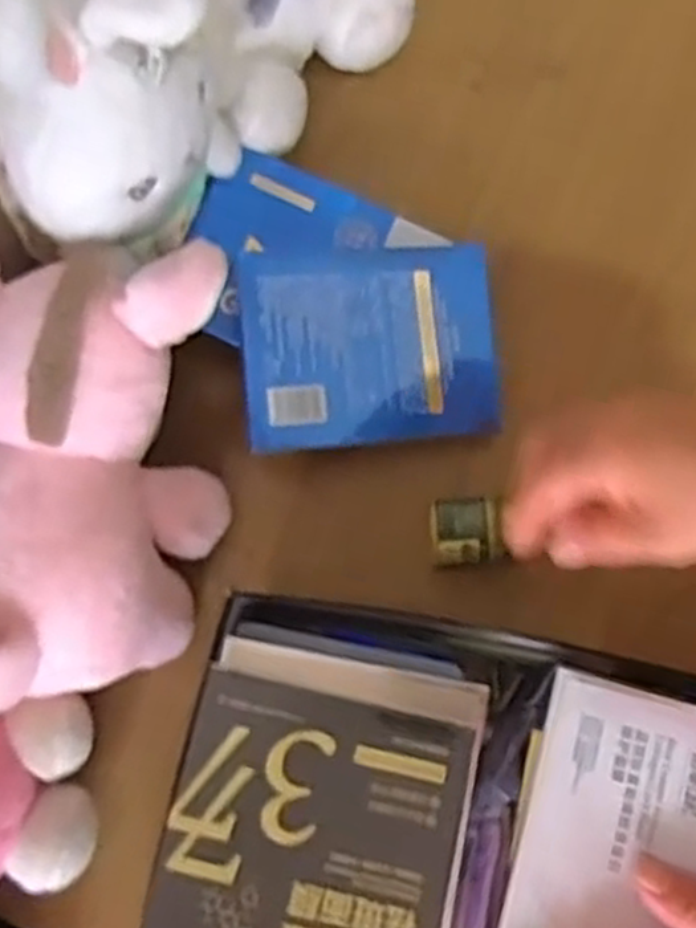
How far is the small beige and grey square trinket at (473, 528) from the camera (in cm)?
59.7
